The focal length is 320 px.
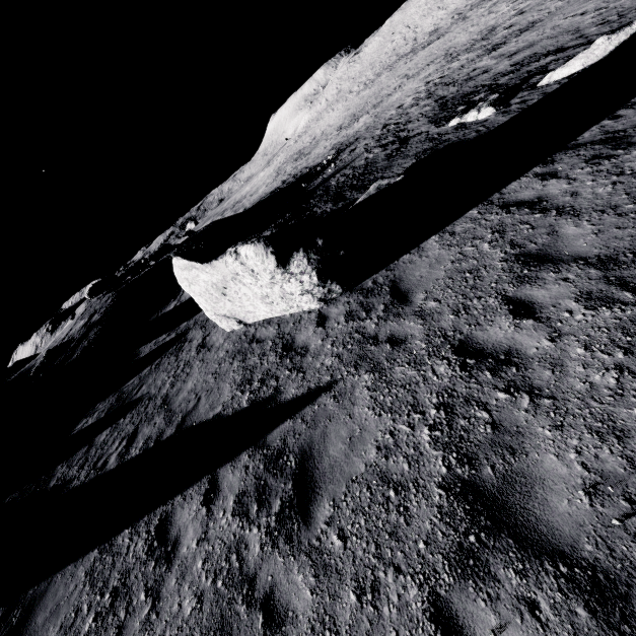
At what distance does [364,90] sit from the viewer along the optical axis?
53.5m

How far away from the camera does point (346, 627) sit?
322 centimetres

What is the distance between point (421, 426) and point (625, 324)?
2.73 meters

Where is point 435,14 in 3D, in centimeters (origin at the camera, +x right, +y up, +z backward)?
(1856, 4779, -5115)

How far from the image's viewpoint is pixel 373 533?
3711mm

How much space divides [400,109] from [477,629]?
105 ft

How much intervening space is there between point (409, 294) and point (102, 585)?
739cm

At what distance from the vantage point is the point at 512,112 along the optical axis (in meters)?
11.2

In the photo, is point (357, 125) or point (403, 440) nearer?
point (403, 440)

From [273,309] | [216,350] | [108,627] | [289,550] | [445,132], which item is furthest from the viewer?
[445,132]

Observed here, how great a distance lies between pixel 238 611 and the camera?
3.90 metres

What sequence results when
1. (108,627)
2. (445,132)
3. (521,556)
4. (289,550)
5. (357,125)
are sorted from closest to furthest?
1. (521,556)
2. (289,550)
3. (108,627)
4. (445,132)
5. (357,125)

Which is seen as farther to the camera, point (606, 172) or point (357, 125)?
point (357, 125)

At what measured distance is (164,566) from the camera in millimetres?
4954

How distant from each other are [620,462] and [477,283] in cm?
339

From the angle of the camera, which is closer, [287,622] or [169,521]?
[287,622]

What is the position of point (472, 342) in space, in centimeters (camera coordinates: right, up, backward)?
(234, -37, -491)

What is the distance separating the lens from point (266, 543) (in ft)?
14.2

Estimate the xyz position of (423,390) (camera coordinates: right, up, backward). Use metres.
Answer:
(1.55, -1.06, -4.76)

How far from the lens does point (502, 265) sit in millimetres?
5755

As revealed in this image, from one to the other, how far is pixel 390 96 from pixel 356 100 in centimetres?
2000

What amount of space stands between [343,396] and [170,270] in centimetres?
1918

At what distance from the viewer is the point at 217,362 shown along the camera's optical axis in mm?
9098
